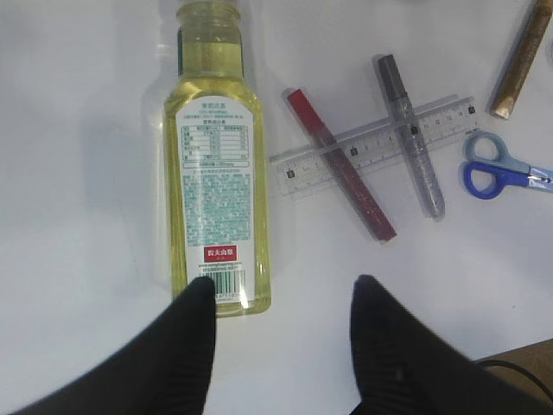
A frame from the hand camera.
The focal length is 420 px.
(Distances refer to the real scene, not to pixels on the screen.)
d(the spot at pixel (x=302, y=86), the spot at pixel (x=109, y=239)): 175 millimetres
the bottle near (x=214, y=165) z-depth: 242 millimetres
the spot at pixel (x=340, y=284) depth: 319 millimetres
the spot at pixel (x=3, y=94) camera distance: 280 millimetres
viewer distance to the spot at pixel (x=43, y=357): 281 millimetres
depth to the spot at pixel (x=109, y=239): 290 millimetres
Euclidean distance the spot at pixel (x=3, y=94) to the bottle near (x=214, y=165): 156 millimetres
